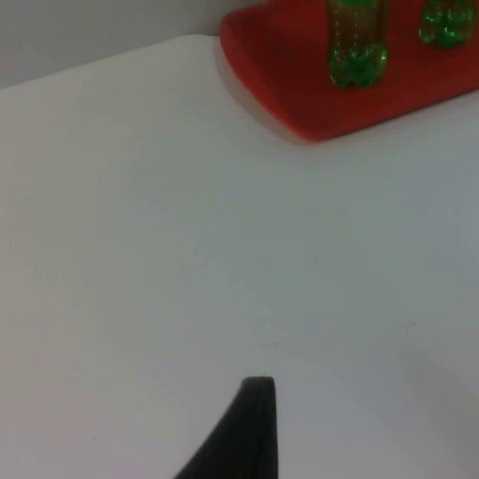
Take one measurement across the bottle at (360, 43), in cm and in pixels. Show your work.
Actual size ≈ 5.8 cm
Opposite edges: (328, 43), (385, 43)
Size in pixels = 385 - 328 = 57 px
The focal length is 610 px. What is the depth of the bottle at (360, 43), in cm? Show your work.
Depth = focal length · actual size / size in pixels = 610 · 5.8 / 57 = 62.1 cm
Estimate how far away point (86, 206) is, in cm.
56.7
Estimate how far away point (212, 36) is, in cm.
73.9
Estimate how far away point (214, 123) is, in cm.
63.4
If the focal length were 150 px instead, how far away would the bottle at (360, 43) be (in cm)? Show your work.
Depth = focal length · actual size / size in pixels = 150 · 5.8 / 57 = 15.3 cm
